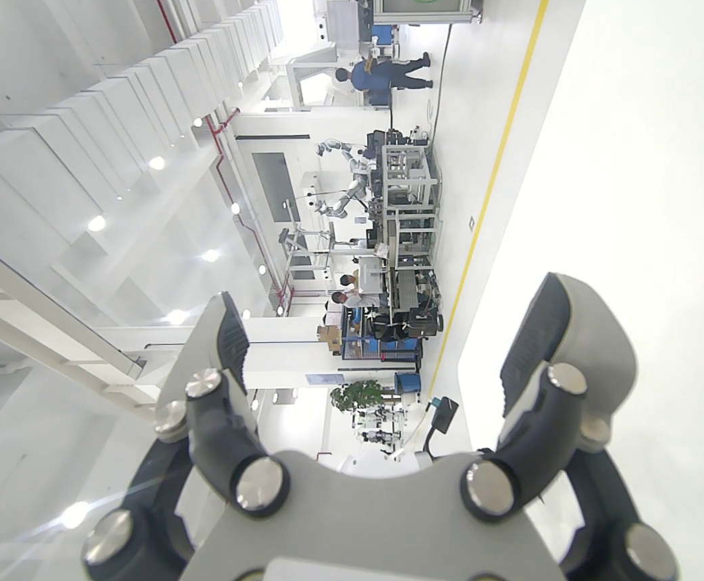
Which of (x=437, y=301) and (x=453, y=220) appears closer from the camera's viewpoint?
(x=453, y=220)

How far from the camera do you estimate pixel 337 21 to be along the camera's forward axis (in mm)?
4987

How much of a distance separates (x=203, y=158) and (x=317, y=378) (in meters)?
4.207

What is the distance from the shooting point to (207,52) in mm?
4121

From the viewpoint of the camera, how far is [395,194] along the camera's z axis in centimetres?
428.6

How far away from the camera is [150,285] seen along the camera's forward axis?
4.692 m

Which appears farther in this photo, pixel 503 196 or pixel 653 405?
pixel 503 196

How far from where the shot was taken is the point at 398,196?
14.061 feet

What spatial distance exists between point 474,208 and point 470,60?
144.2 centimetres

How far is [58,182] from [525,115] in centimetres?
373.9

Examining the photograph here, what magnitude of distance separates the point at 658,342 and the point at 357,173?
441.3cm

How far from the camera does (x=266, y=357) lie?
589.3 cm

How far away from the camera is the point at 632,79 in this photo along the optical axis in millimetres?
266

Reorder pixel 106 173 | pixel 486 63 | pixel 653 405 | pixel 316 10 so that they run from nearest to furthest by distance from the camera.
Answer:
1. pixel 653 405
2. pixel 486 63
3. pixel 106 173
4. pixel 316 10

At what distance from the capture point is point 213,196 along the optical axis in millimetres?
5682

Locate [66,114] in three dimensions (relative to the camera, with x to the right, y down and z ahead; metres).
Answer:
(-2.436, -1.532, 2.726)

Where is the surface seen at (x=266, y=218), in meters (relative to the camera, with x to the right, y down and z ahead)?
(-1.962, -1.710, 7.141)

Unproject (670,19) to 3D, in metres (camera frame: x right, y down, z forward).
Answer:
(0.279, -0.237, 0.222)

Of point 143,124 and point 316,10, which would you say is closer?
point 143,124

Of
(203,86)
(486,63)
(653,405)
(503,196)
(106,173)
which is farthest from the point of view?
(203,86)

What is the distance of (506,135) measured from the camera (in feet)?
6.566

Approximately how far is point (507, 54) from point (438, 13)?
2.749ft

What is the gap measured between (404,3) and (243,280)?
563.7 centimetres
